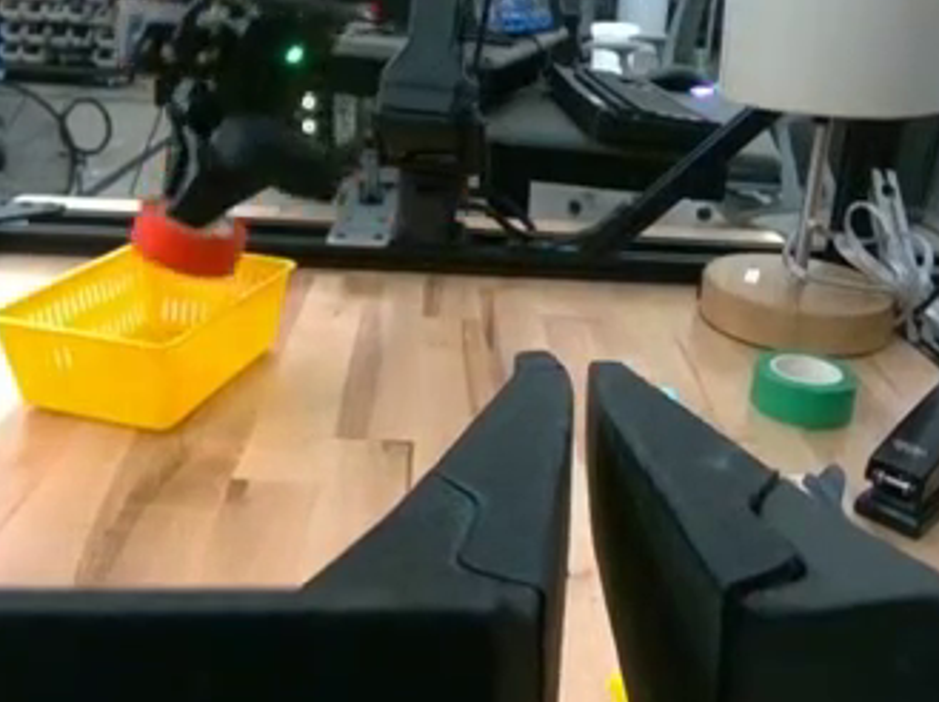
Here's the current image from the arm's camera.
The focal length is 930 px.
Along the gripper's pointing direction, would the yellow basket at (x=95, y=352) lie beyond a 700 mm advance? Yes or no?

No

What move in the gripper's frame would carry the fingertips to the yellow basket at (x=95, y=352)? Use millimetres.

Left 212 mm, down 158 mm and forward 320 mm

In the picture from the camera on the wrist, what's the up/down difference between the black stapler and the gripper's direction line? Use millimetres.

Down 188 mm

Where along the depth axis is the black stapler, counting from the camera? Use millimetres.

~427 mm

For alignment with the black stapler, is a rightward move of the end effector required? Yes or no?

Yes

